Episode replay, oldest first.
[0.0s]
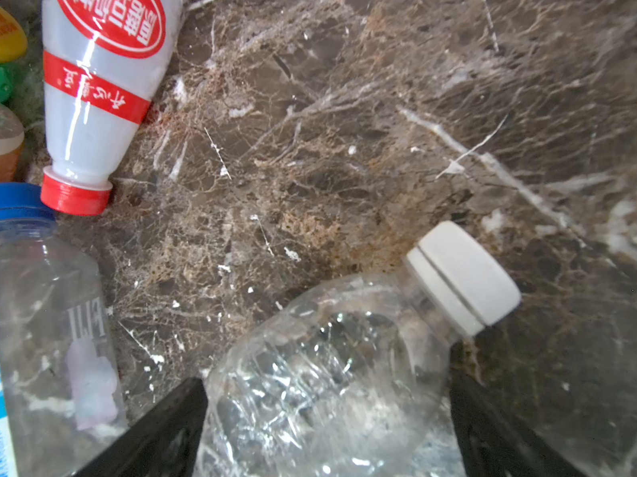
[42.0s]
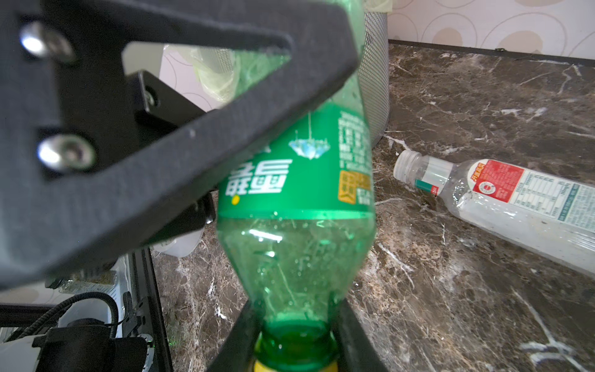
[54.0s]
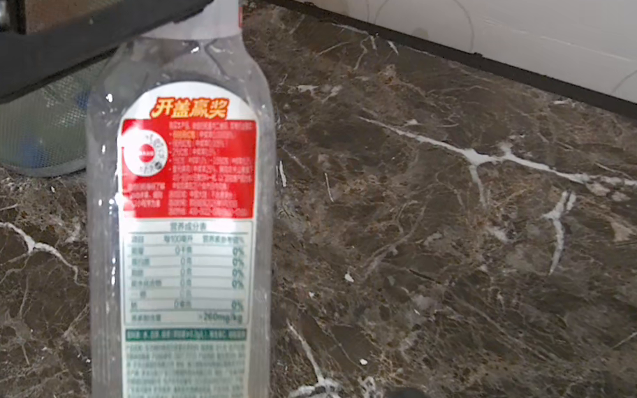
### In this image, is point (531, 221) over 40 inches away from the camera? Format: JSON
{"estimate": false}

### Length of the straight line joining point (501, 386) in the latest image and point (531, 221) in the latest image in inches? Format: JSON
{"estimate_in": 4.8}

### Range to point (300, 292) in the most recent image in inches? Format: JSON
{"estimate_in": 14.8}

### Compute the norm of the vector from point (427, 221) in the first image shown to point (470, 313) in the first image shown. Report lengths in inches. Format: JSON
{"estimate_in": 1.9}

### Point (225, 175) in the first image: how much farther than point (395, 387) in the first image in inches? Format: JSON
{"estimate_in": 1.4}

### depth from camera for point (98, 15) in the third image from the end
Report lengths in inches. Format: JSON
{"estimate_in": 5.0}

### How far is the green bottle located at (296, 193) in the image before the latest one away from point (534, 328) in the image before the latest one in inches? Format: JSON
{"estimate_in": 11.3}

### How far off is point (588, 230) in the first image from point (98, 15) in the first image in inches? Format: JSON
{"estimate_in": 8.8}

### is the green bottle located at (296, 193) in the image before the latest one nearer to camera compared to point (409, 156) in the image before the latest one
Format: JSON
{"estimate": true}

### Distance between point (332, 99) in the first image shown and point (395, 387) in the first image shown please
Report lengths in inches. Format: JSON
{"estimate_in": 5.1}

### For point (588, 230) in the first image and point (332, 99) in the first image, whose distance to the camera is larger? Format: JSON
{"estimate": "point (332, 99) in the first image"}

